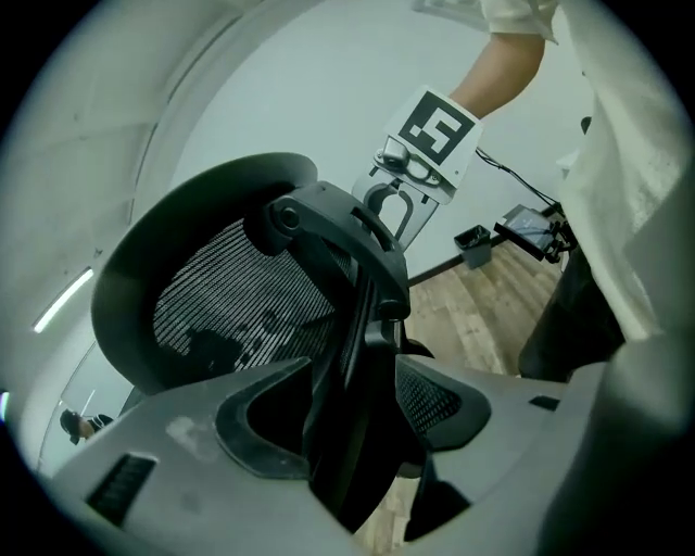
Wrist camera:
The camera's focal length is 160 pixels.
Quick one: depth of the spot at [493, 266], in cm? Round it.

About 105 cm.

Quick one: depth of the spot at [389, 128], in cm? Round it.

About 13 cm.

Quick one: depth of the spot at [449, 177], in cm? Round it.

About 12 cm.

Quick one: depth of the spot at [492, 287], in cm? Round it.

About 96 cm.

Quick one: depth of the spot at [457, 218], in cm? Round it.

About 107 cm.

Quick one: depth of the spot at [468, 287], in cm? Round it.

About 110 cm.

